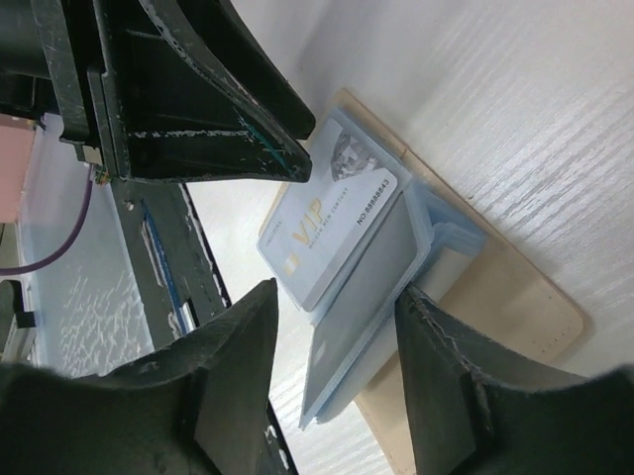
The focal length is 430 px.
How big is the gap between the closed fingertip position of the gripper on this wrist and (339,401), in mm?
50

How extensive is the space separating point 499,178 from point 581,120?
0.033 meters

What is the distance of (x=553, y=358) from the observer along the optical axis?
14.3cm

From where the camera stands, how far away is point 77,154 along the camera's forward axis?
18.0cm

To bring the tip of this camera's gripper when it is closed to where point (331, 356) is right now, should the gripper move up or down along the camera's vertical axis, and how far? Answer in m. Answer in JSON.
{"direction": "down", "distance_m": 0.032}

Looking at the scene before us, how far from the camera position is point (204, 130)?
18.7cm

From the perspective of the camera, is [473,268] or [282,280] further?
[282,280]

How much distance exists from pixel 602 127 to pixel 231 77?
13.6 cm

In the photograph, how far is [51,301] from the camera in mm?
644

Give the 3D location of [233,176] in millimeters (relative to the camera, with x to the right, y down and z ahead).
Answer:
(-39, -28, 201)

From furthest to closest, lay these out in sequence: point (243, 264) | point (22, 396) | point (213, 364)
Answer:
point (243, 264) → point (213, 364) → point (22, 396)

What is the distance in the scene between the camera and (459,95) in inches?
6.78

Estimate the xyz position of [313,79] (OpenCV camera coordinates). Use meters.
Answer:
(-0.002, -0.088, 0.239)

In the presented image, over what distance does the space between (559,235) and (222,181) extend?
8.91 inches

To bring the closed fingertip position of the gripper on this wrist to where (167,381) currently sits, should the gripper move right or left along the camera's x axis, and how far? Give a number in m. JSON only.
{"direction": "left", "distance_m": 0.027}

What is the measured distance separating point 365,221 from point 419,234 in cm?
4.7

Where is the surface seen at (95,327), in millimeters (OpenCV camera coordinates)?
(-247, 100, 490)

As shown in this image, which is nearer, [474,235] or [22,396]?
[22,396]

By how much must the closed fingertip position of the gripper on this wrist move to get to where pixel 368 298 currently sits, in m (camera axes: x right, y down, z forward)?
(0.014, 0.007, 0.022)

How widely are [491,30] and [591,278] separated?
10.1cm

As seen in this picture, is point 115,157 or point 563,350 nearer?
point 563,350

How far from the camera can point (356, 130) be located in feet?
0.667

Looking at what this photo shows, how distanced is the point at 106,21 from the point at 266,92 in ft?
0.277

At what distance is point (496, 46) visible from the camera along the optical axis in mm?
161

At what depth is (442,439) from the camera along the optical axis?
0.066m

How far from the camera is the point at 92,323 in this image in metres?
0.498

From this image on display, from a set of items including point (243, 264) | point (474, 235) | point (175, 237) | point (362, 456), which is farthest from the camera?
point (175, 237)
